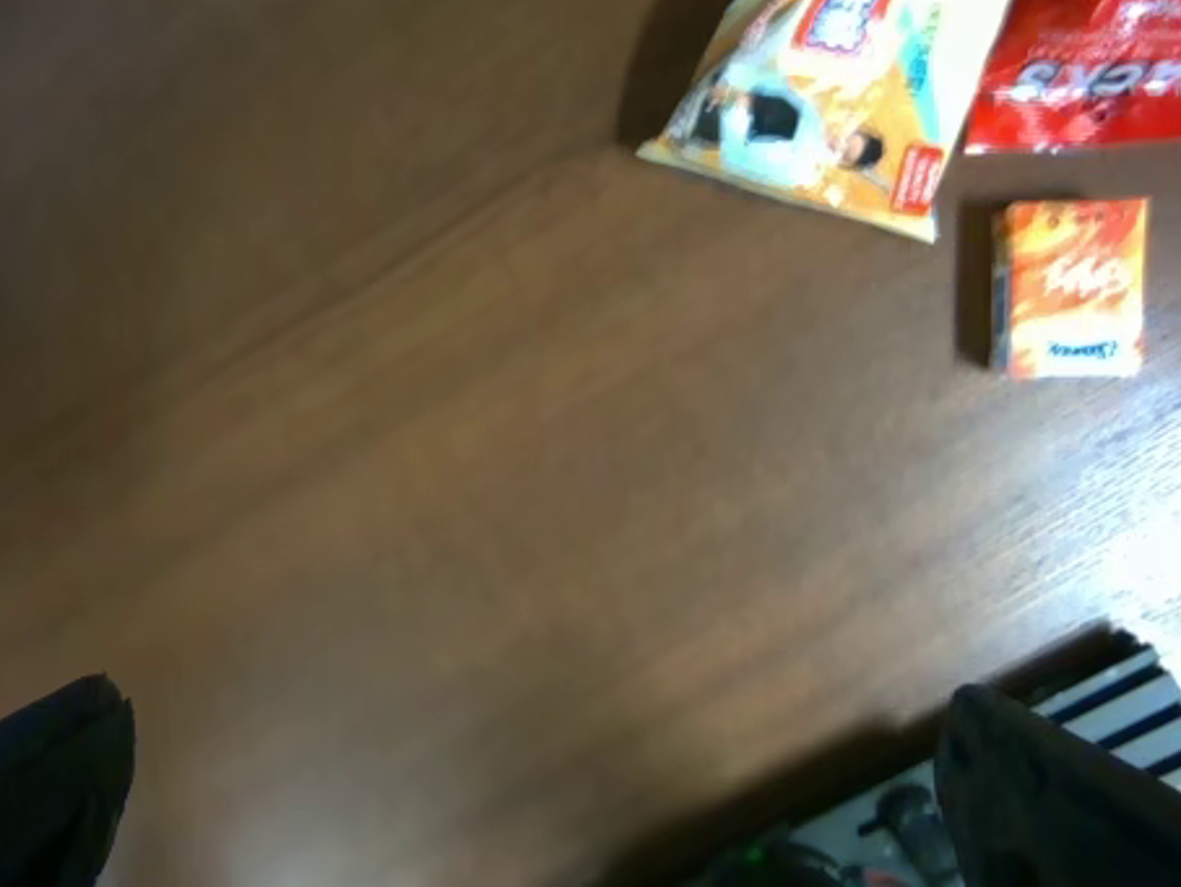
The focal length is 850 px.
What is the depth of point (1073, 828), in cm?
7.2
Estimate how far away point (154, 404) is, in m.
0.449
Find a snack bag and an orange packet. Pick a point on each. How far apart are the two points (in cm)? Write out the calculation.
Snack bag: at (818, 118), depth ≈ 35.9 cm
Orange packet: at (1067, 240), depth ≈ 35.6 cm
Gap across the image ≈ 11.8 cm
Depth gap = 35.9 - 35.6 = 0.3 cm
Distance = √(gap across the image² + depth gap²) = √(11.8² + 0.3²) = 11.8 cm
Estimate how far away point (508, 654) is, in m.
0.428
